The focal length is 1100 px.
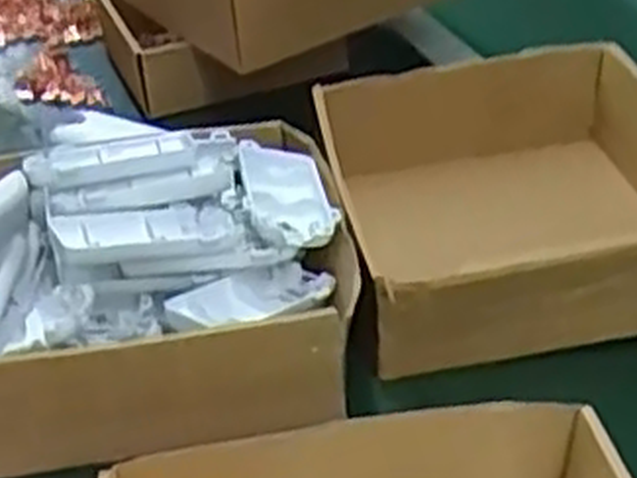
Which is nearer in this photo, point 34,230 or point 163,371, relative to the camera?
point 163,371

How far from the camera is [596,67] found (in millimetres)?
708

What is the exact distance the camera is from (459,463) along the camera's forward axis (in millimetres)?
473

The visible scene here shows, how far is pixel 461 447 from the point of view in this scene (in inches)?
18.44

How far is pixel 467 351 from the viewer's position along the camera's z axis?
22.59 inches

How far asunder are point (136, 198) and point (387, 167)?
20.9 centimetres

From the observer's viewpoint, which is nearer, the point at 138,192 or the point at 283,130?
the point at 138,192

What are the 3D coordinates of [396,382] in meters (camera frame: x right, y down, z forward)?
(0.042, 0.076, 0.577)

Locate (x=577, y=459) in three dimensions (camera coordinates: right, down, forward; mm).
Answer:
(112, 96, 472)

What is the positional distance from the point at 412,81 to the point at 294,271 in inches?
6.66

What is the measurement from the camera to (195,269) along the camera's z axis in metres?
0.563

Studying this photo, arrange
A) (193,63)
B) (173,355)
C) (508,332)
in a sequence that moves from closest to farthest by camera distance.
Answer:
1. (173,355)
2. (508,332)
3. (193,63)

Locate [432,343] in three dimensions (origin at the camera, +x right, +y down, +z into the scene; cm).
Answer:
(5.9, 5.4, 56.3)

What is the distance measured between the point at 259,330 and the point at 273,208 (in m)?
0.095

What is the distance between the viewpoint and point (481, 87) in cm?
70.4

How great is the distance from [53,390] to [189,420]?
0.067 m

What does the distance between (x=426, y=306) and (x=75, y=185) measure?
201mm

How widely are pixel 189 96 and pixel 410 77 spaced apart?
0.189m

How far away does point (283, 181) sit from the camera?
0.629 metres

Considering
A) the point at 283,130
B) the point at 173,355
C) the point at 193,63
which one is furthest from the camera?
the point at 193,63

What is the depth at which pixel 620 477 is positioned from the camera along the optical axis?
0.455 m

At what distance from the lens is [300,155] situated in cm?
64.4

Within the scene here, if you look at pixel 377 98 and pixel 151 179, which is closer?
pixel 151 179
